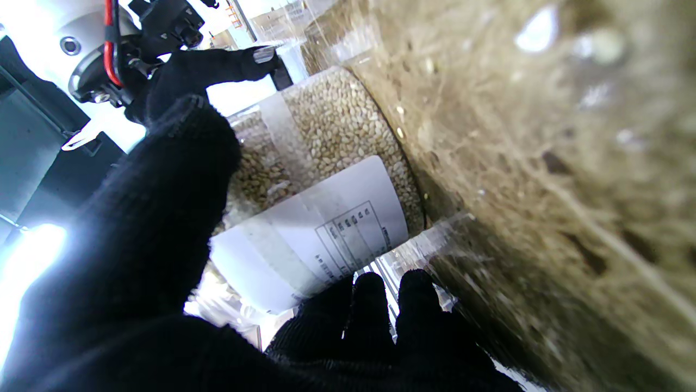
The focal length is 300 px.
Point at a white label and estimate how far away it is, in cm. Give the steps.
Location: (322, 233)
Endpoints: (230, 283), (397, 197)
Size in the image = √((397 - 230)² + (283 - 197)²) = 188 px
Physical size ≈ 6.1 cm
Depth = focal length × physical size / size in the image = 300 × 6.1 / 188 = 9.7 cm
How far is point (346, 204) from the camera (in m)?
0.09
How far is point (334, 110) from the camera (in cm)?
9.5
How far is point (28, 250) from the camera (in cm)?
210.8
